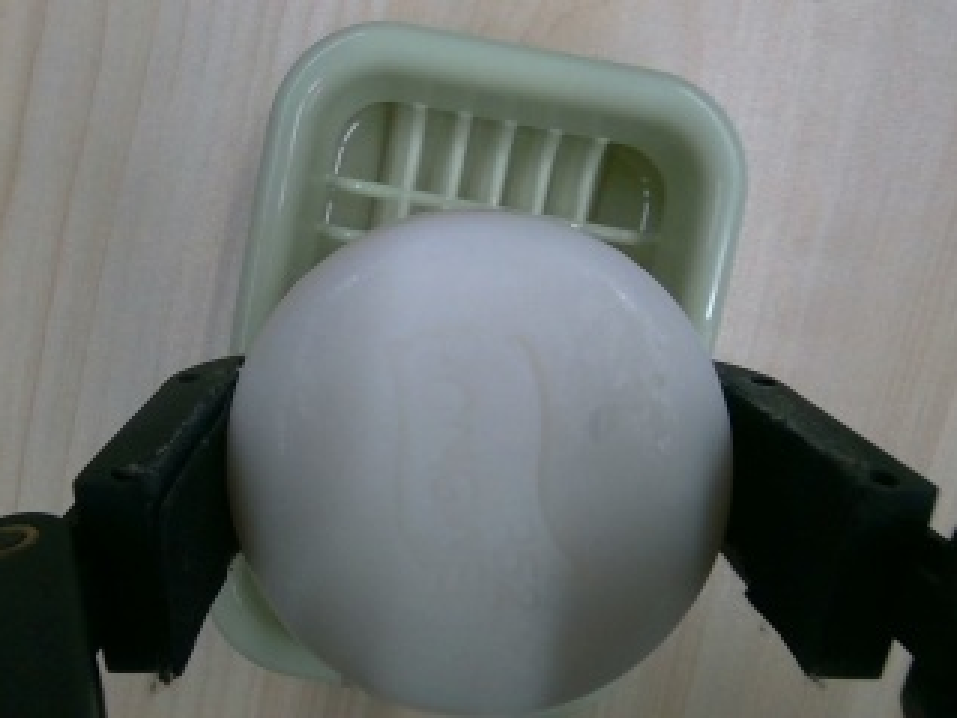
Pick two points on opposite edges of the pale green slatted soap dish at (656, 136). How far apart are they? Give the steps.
True size ≈ 8.5 cm
Edge pixels: (259, 189), (744, 182)
Apparent size = √((744 - 259)² + (189 - 182)²) = 485 px
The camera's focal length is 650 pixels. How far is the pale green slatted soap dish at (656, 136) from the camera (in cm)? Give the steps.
Depth = focal length · true size / apparent size = 650 · 8.5 / 485 = 11.4 cm
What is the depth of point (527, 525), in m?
0.073
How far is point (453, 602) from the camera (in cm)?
7.4
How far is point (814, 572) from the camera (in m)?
0.070
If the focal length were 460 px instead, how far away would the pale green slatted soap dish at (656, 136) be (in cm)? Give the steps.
Depth = focal length · true size / apparent size = 460 · 8.5 / 485 = 8.1 cm
